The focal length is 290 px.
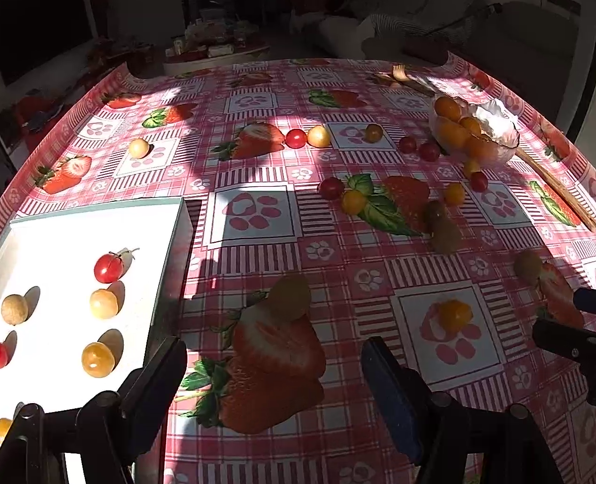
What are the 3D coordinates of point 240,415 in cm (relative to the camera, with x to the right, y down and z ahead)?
(-2.9, 9.1, 13.1)

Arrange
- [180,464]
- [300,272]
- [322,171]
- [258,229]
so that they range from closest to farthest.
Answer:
[180,464] < [300,272] < [258,229] < [322,171]

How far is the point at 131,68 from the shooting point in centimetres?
261.3

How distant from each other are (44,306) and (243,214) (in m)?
0.184

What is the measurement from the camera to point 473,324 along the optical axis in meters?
0.166

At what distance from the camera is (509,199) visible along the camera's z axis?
0.256m

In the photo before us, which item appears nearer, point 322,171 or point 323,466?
point 323,466

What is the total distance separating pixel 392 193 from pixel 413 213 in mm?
28

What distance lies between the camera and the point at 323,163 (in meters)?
0.278

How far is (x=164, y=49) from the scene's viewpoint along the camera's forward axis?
3347mm

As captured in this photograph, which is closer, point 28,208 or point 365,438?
point 365,438

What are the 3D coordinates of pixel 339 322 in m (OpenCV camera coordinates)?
(0.026, 0.048, 0.170)

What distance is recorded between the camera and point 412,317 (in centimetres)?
17.1

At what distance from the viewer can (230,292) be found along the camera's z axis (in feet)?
0.597

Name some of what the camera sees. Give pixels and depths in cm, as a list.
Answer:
- white tray (54, 243): 20.2 cm

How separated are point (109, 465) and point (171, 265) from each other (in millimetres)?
135

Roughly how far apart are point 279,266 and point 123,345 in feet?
0.384

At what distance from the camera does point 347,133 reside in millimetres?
321
